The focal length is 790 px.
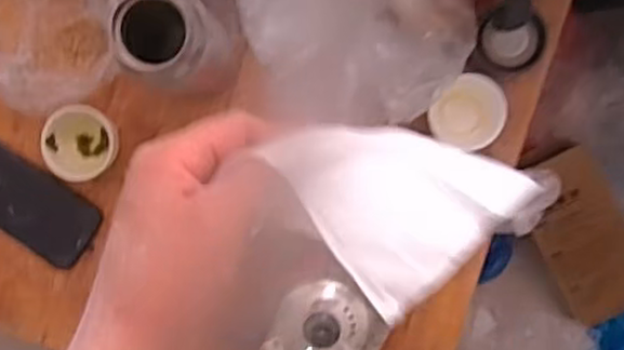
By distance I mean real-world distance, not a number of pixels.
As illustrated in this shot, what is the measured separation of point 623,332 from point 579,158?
404 mm

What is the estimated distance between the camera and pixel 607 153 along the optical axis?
1123mm

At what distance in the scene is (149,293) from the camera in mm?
344

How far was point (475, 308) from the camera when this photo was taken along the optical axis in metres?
1.370

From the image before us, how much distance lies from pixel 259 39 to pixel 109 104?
17.4cm

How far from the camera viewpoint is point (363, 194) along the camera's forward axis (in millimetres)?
398

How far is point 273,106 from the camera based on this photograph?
0.833m

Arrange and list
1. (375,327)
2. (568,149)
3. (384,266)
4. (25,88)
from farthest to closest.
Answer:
(568,149) > (25,88) > (375,327) > (384,266)

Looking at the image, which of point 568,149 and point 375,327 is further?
point 568,149

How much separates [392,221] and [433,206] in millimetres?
30

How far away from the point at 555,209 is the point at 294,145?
86.7cm

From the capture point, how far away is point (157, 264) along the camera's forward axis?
345 millimetres

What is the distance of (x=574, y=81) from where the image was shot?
104.2 cm

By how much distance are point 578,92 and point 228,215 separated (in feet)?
2.605

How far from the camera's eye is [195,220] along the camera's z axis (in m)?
0.348

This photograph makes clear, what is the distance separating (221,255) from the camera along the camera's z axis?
36.0 centimetres

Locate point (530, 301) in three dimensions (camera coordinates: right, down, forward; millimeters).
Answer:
(373, 217, 1354)

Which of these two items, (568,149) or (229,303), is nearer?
(229,303)

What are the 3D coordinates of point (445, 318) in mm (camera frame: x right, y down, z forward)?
(140, 151, 831)

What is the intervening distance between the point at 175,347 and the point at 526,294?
3.573 ft

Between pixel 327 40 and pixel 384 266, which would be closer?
pixel 384 266

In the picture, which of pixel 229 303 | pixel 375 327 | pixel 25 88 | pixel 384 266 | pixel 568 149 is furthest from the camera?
pixel 568 149

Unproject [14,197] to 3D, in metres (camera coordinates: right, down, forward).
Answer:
(-0.318, 0.024, 0.838)
